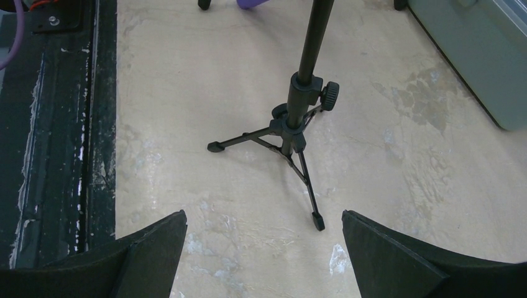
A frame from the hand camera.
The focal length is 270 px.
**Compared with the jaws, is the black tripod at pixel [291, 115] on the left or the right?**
right

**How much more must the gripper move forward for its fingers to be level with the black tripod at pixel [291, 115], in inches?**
4.4 in

